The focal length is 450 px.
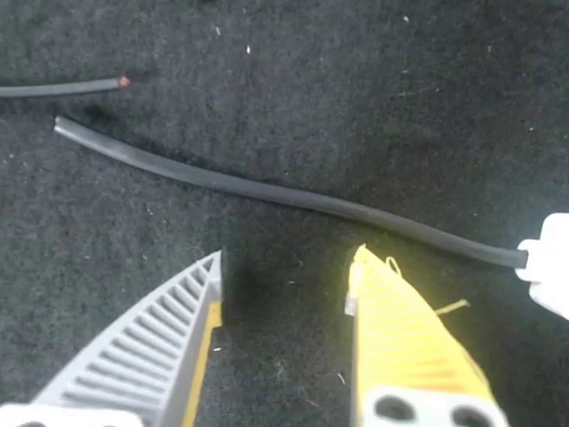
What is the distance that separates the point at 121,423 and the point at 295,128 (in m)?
0.086

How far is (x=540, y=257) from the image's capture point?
12.9cm

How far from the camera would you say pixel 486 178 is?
5.36 inches

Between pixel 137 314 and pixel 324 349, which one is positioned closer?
pixel 137 314

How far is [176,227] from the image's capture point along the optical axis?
0.130 meters

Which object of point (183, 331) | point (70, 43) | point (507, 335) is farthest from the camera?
point (507, 335)

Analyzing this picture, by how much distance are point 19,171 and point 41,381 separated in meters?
0.061

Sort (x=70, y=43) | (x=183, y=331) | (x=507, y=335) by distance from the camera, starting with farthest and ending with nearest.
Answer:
1. (x=507, y=335)
2. (x=70, y=43)
3. (x=183, y=331)

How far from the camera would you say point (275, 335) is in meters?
0.136

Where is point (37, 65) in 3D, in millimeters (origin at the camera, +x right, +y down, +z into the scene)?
(-66, -40, 121)

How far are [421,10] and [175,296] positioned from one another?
102 millimetres

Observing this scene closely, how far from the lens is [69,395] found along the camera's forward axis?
0.252 feet

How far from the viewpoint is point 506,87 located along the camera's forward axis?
0.438 feet

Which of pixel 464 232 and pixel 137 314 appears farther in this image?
pixel 464 232

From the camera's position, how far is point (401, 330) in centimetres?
9.5

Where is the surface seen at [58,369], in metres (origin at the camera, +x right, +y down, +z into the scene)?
(-0.066, 0.045, 0.133)

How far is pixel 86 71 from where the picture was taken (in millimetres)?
122

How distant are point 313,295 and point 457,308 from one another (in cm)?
4.4

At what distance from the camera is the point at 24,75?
121mm

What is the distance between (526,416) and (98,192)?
146mm

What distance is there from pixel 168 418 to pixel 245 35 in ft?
0.315

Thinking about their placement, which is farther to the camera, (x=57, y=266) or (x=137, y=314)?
(x=57, y=266)

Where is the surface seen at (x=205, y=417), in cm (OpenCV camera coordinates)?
(-2.3, 6.0, 13.7)
